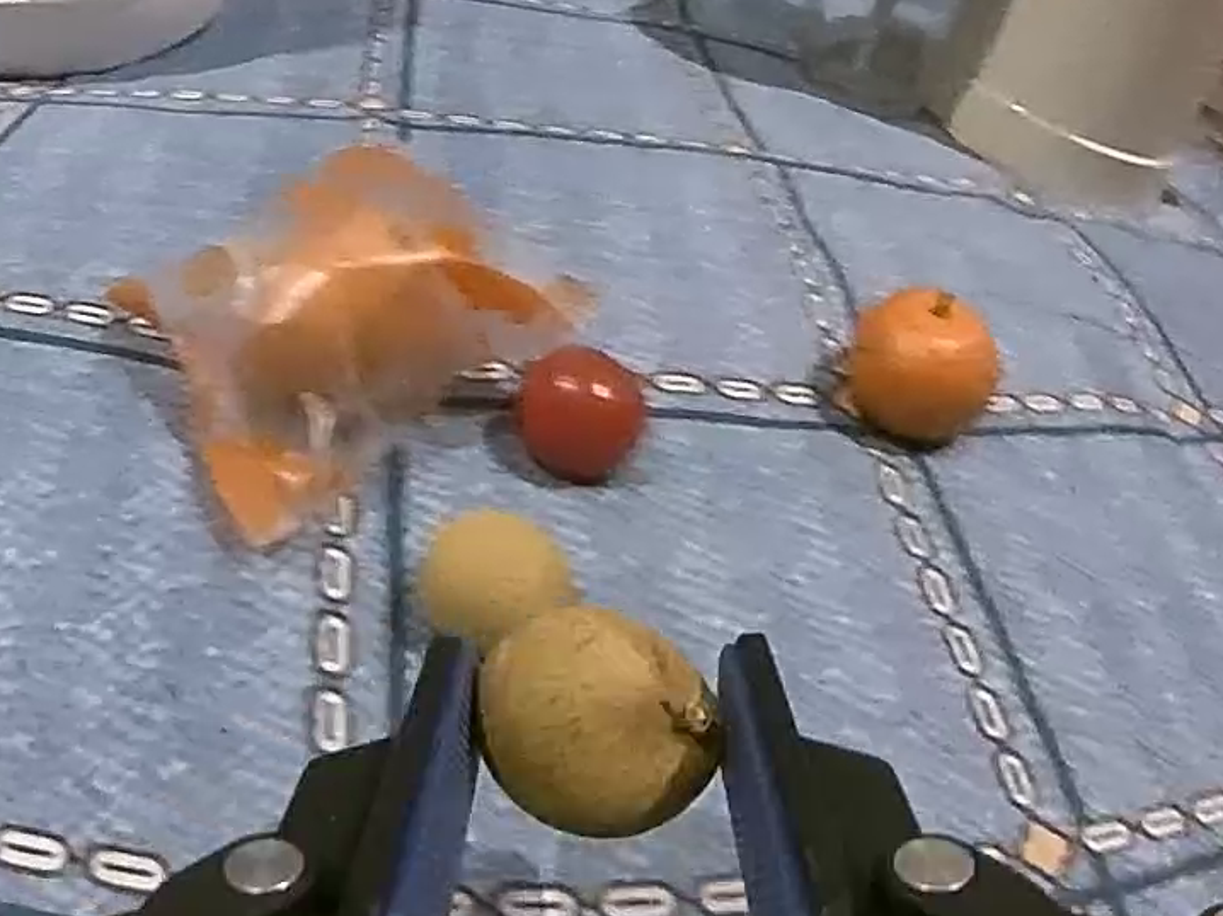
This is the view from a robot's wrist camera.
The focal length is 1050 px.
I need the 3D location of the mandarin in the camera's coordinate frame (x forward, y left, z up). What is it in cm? (24.7, -8.1, 0.8)
